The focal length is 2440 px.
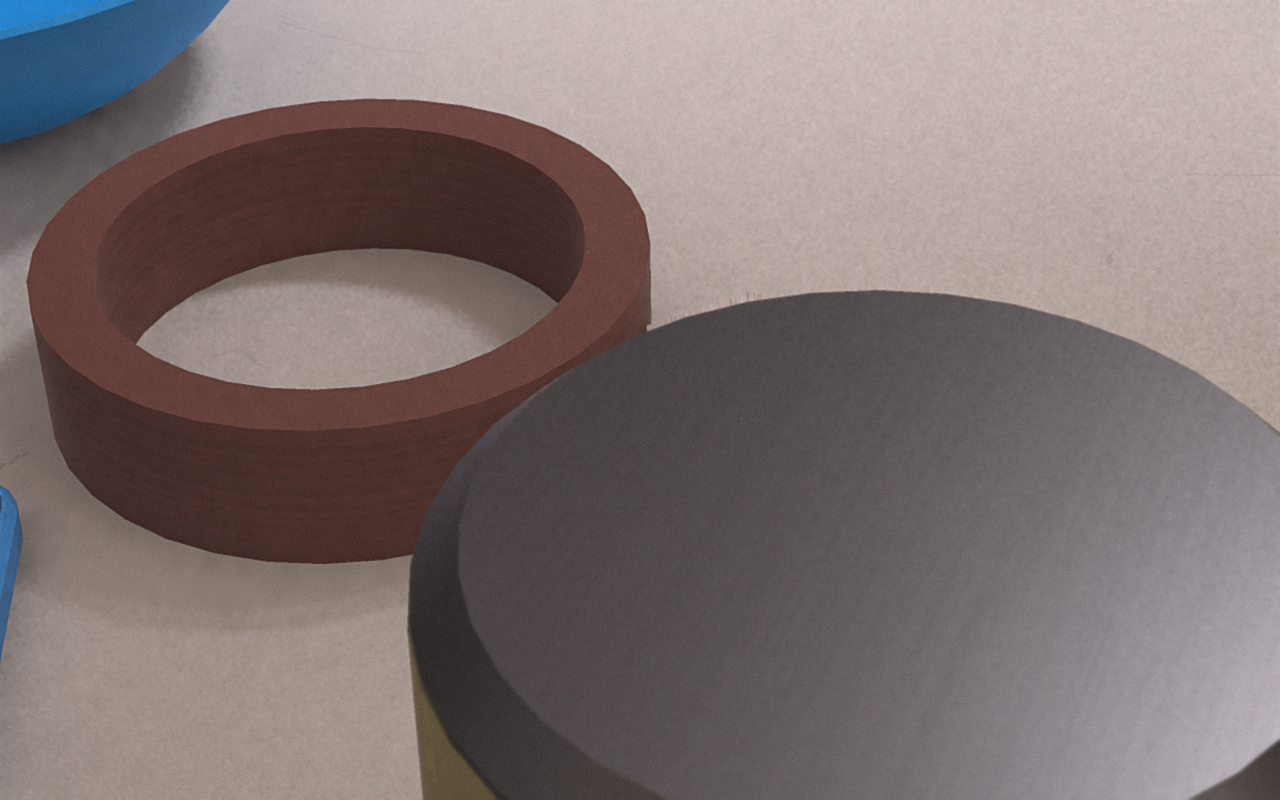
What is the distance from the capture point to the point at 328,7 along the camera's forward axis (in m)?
0.500

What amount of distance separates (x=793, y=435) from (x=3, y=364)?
0.769ft

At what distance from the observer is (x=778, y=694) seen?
0.169 m

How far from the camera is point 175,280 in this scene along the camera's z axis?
1.338ft

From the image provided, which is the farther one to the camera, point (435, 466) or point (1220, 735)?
point (435, 466)

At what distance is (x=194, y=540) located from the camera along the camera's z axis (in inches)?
14.05

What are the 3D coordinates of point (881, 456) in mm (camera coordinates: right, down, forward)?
(19, 4, 191)

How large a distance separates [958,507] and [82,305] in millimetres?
212

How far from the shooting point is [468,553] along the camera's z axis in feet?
0.596

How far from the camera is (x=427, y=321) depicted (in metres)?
0.405

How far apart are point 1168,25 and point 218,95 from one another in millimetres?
188

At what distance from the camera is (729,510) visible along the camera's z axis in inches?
7.30

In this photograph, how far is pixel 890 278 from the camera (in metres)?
0.414

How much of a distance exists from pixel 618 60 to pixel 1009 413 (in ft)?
0.965

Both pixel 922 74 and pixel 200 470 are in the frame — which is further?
pixel 922 74

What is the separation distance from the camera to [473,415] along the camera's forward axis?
346 mm

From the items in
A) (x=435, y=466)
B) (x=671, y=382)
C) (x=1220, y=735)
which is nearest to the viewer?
(x=1220, y=735)

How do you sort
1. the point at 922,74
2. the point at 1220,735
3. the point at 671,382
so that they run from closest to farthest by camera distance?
the point at 1220,735 → the point at 671,382 → the point at 922,74

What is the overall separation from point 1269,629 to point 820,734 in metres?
0.034

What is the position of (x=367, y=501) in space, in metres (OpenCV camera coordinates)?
(-0.039, 0.014, 0.348)

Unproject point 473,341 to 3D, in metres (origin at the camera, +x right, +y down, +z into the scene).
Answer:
(-0.027, -0.010, 0.400)

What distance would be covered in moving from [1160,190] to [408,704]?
0.181 m
